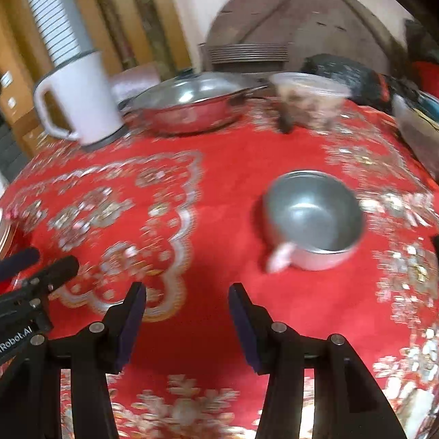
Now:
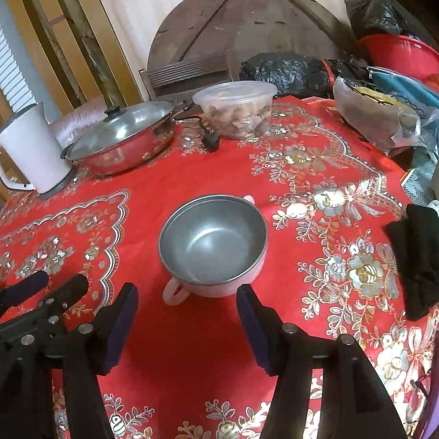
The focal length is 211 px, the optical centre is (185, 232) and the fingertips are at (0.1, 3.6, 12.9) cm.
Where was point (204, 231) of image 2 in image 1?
[304, 204]
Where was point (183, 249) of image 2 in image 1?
[286, 216]
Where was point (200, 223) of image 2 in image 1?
[300, 195]
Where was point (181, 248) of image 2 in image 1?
[283, 215]
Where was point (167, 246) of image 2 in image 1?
[270, 210]
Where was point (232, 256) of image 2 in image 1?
[330, 231]
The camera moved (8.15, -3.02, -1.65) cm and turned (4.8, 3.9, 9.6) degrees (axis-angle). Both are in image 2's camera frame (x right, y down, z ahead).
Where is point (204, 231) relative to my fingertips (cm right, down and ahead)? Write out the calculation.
Match in image 1: (304, 204)
Lens distortion: too large to triangulate
Estimated depth ≈ 23.6 cm
Right of the camera = (x - centre x) × depth / focal length = (204 - 185) × 23.6 / 211 = 2.1 cm
Down from the camera = (y - centre y) × depth / focal length = (231 - 232) × 23.6 / 211 = -0.1 cm
From the fingertips = (right, down, depth) - fingertips = (2.1, -0.1, 23.6) - (0.1, 3.6, 12.9) = (2.0, -3.7, 10.7) cm
Is that point where the fingertips would close? no
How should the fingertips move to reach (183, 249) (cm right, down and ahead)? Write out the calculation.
Match in image 1: (286, 216)
Lens distortion: noticeable, but triangulation still works here
Without the rotation = (286, 216) rotated by (-4.8, -3.9, -9.6) degrees = (266, 219)
Shift in x = 266 - 183 = 83 px
Pixels from centre = 266 - 185 = 81 px
Depth = (focal length × move right - pixels from centre × move ahead) / shift = (211 × 8.15 - 81 × (-1.65)) / 83 = (1719.65 - (-133.65)) / 83 = 1853.3 / 83 = 22.3 cm
Right of the camera = (x - centre x) × depth / focal length = (183 - 185) × 22.3 / 211 = -0.2 cm
Down from the camera = (y - centre y) × depth / focal length = (249 - 232) × 22.3 / 211 = 1.8 cm
From the fingertips = (right, down, depth) - fingertips = (-0.2, 1.8, 22.3) - (0.1, 3.6, 12.9) = (-0.3, -1.8, 9.4) cm
Is that point where the fingertips would close? no
